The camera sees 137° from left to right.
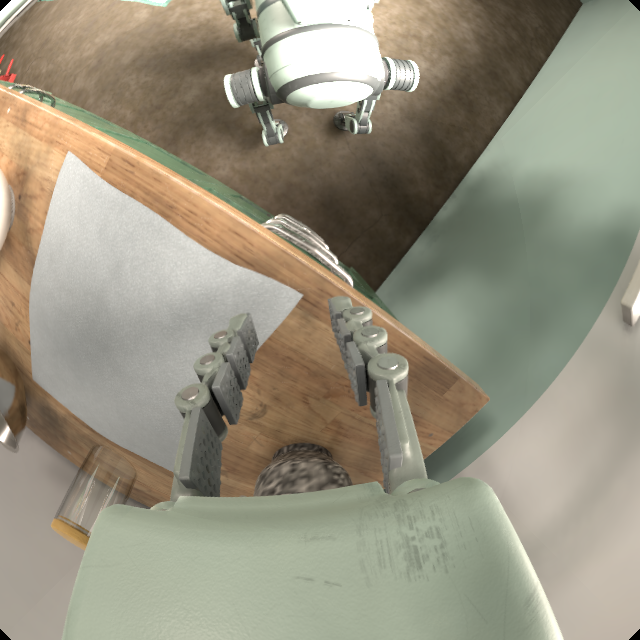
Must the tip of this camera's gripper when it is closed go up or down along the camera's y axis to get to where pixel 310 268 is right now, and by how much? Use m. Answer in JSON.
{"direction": "up", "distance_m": 0.054}

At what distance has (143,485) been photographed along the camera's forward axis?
36.5 centimetres

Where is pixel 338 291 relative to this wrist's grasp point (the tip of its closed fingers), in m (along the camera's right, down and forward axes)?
(0.033, -0.035, 0.094)

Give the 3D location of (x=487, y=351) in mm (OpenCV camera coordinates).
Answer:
(390, 73, 537)

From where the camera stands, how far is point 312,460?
0.905ft

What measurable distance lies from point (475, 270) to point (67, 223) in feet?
2.964

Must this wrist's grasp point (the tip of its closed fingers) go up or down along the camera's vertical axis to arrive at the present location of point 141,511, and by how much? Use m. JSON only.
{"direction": "down", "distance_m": 0.030}

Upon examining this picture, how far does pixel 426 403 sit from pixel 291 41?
2.220ft

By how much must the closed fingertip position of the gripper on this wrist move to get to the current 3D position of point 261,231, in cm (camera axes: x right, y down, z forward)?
(-3.4, -8.4, 6.8)

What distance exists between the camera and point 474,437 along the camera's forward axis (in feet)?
1.476

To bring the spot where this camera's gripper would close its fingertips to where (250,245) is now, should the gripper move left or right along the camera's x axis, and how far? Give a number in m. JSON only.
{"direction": "left", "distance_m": 0.044}

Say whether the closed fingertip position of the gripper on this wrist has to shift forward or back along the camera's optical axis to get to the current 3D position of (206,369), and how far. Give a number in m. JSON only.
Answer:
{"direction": "back", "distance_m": 0.041}

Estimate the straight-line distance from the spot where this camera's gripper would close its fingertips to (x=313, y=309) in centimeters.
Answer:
10.1

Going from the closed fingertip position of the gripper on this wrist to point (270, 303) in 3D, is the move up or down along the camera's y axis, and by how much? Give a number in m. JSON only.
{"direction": "up", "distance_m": 0.024}

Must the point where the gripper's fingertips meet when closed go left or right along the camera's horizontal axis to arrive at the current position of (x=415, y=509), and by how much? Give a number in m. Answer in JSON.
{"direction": "right", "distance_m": 0.031}

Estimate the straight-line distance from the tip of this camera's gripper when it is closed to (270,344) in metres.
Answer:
0.116

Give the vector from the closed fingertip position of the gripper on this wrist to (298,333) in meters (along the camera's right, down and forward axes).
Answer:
(-0.005, 0.004, 0.108)

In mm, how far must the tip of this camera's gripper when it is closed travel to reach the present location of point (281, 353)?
120

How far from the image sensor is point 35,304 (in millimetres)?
208

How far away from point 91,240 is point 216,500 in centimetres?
28.4
